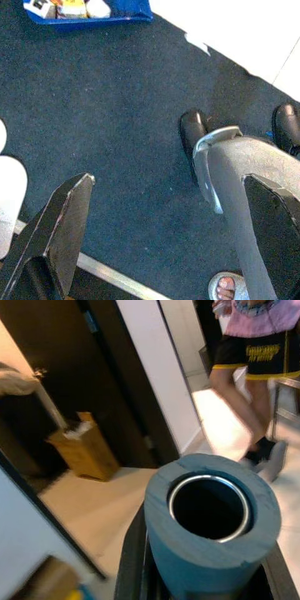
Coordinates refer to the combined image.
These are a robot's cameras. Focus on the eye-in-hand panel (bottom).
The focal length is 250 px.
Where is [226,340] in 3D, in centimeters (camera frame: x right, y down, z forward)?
(35.5, -50.6, 112.5)

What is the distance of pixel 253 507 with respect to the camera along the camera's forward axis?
60mm

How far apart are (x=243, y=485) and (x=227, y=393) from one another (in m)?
1.224

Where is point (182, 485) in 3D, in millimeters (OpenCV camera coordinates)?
(8, 9, 63)

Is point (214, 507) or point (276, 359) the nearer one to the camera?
point (214, 507)

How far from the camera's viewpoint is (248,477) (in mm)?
65

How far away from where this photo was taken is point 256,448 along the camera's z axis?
1.260 m

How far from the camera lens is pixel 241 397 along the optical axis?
1.182 meters

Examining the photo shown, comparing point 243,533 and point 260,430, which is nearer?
point 243,533

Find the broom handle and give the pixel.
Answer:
(209, 515)

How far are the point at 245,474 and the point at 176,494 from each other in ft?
0.067

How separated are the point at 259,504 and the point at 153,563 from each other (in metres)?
0.032

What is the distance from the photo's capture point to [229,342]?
1.110 m

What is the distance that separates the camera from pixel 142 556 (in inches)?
2.70

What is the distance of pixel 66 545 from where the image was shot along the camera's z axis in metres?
1.028

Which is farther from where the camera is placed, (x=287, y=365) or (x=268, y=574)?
(x=287, y=365)

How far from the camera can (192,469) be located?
0.066 m
